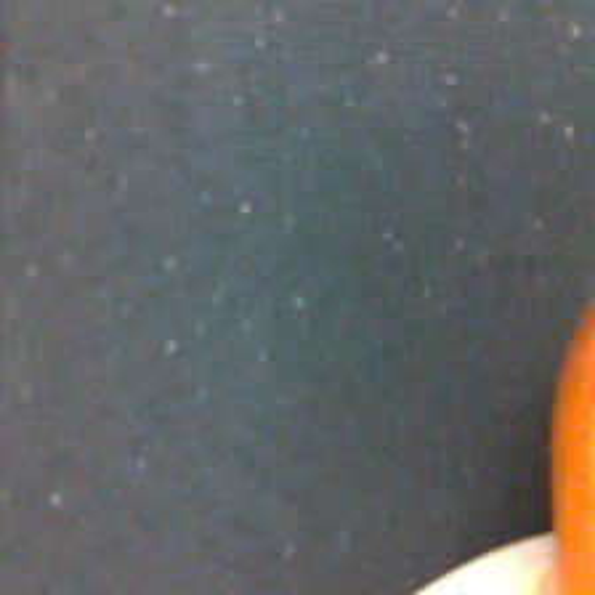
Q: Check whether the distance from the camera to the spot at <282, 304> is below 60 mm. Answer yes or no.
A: no
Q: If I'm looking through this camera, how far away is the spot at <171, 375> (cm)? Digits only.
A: 8.3
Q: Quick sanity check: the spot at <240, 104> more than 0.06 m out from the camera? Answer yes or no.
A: yes
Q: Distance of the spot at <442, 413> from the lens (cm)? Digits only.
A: 8.3
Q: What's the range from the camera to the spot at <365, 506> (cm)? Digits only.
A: 8.3
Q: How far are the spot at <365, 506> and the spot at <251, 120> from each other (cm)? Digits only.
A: 3.6
